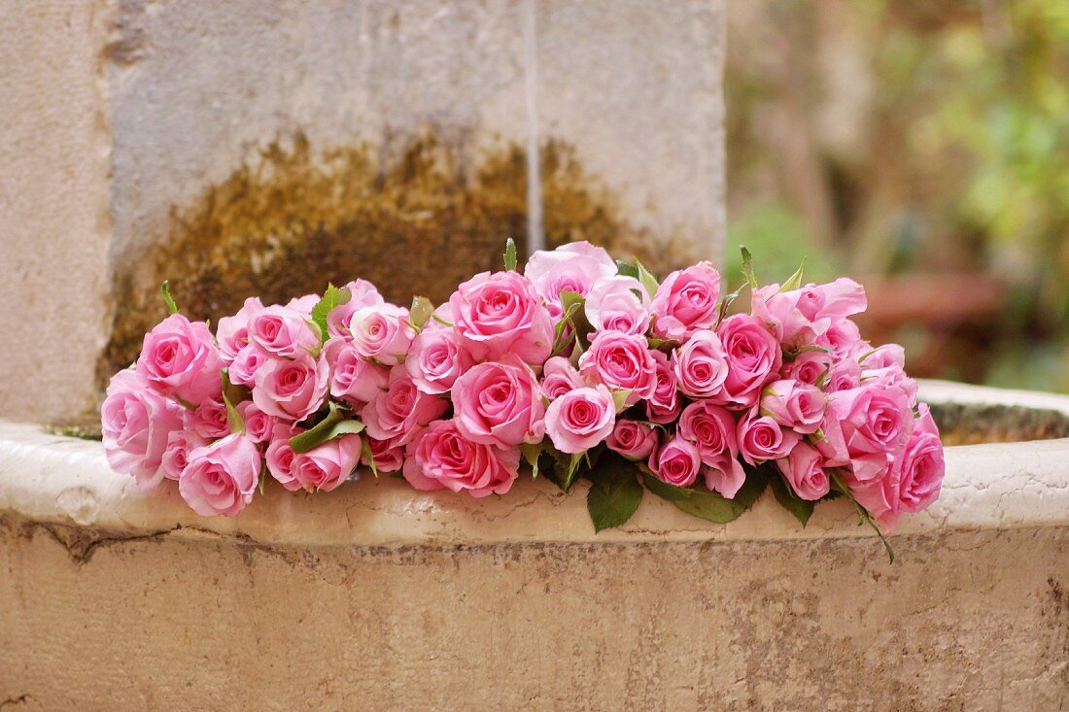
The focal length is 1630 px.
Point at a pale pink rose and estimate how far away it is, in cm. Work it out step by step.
Location: (137, 427)
Opposite edges: (129, 369), (147, 490)
Apparent size = sqrt((147 - 129)**2 + (490 - 369)**2) = 122 px
True size ~ 6.9 cm
Distance from the camera = focal length * true size / apparent size = 1630 * 6.9 / 122 = 92.2 cm
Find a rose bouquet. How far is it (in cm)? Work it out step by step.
Location: (537, 394)
Opposite edges: (108, 389), (929, 414)
Apparent size = sqrt((929 - 108)**2 + (414 - 389)**2) = 821 px
True size ~ 45.6 cm
Distance from the camera = focal length * true size / apparent size = 1630 * 45.6 / 821 = 90.5 cm
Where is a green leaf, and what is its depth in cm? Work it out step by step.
Location: (709, 498)
Opposite edges: (645, 487), (760, 495)
Apparent size = sqrt((760 - 645)**2 + (495 - 487)**2) = 115 px
True size ~ 6.4 cm
Distance from the camera = focal length * true size / apparent size = 1630 * 6.4 / 115 = 90.7 cm
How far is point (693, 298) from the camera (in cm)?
90.9
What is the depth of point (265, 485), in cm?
92.6
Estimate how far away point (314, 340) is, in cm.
91.7
